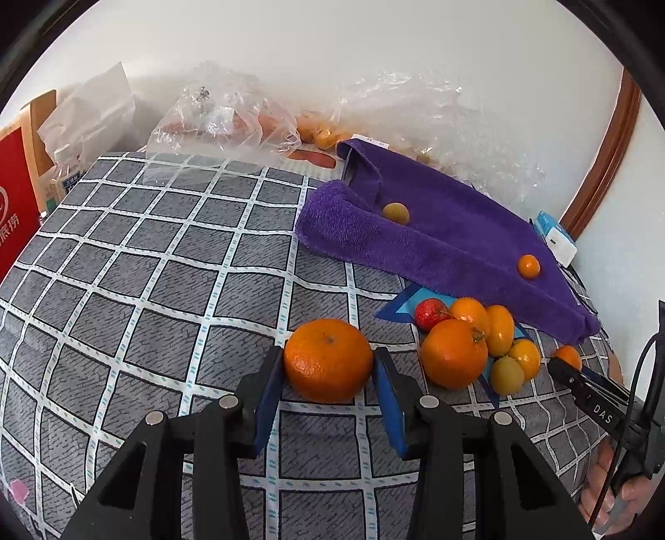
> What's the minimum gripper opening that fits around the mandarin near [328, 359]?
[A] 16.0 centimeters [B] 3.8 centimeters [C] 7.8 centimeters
[B]
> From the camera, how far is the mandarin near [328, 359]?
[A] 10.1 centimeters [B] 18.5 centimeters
[A]
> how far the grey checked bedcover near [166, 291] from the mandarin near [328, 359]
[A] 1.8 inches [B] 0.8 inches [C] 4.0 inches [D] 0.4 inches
[C]
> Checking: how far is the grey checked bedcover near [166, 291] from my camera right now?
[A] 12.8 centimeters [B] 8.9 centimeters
[A]
